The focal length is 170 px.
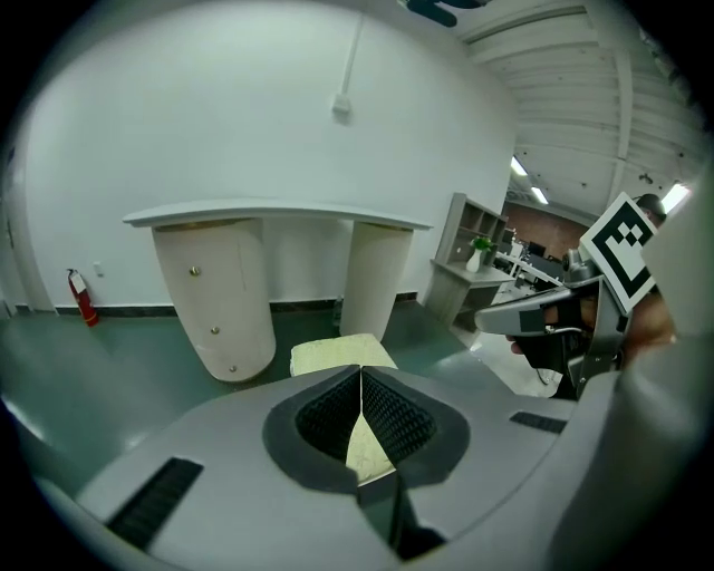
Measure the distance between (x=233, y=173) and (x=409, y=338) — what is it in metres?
1.416

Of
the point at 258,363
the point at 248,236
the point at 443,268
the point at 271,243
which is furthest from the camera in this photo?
the point at 443,268

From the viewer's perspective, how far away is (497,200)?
139.0 centimetres

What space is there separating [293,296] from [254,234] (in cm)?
67.2

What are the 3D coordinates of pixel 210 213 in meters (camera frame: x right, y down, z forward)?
(-0.319, -0.152, 0.281)

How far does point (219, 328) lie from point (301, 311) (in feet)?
2.285

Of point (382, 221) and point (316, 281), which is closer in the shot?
point (382, 221)

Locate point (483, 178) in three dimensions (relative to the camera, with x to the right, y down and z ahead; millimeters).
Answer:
(1165, -971, 1197)

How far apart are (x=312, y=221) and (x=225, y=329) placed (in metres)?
0.697

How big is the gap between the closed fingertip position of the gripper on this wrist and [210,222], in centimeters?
48.0

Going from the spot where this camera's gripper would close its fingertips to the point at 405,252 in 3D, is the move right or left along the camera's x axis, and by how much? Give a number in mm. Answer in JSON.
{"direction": "right", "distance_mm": 202}

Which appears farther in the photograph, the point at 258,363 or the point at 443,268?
the point at 443,268

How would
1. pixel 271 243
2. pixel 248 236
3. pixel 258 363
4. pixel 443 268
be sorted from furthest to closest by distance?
pixel 443 268 > pixel 271 243 > pixel 258 363 > pixel 248 236

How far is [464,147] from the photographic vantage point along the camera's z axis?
3.236ft

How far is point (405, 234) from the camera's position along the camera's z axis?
654 mm

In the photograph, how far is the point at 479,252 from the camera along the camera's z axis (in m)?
1.217

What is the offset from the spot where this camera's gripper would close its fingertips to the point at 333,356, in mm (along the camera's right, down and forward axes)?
(-72, 136, 305)

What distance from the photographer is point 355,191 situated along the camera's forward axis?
0.918 meters

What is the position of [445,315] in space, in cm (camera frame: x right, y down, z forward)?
(76.0, 27.3, 134.9)

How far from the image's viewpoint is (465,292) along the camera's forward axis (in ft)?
3.821

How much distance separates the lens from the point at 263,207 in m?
0.355

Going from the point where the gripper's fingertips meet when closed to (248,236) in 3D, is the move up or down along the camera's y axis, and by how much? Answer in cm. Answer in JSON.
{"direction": "up", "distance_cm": 19.4}

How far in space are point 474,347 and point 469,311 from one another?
38.2 cm

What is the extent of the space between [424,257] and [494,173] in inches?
46.61

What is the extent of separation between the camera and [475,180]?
117.3cm

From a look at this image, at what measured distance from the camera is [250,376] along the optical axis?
63.8cm

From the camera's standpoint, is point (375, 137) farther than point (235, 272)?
Yes
